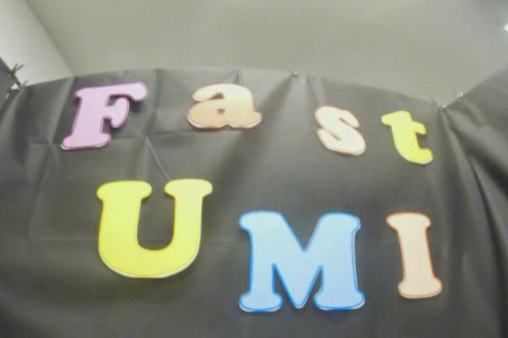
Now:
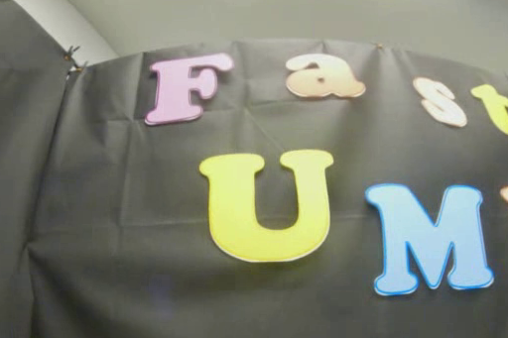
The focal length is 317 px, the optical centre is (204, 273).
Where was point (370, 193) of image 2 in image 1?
[244, 220]
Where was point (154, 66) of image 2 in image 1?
[79, 92]
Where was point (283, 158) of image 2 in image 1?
[168, 186]
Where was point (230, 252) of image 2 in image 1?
[113, 267]
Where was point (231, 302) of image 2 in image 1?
[109, 310]
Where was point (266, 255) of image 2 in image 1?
[142, 271]
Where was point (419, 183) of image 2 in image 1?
[295, 211]
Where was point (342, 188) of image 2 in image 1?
[221, 214]
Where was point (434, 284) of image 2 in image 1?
[299, 304]
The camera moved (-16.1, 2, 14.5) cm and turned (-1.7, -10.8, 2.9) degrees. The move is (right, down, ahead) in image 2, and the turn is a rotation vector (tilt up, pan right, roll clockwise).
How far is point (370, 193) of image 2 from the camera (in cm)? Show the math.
In image 1: (244, 220)
Lens distortion: too large to triangulate
Depth ≈ 72.4 cm
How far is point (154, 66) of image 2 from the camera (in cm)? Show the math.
In image 1: (79, 92)
Lens distortion: too large to triangulate
Depth ≈ 97.2 cm
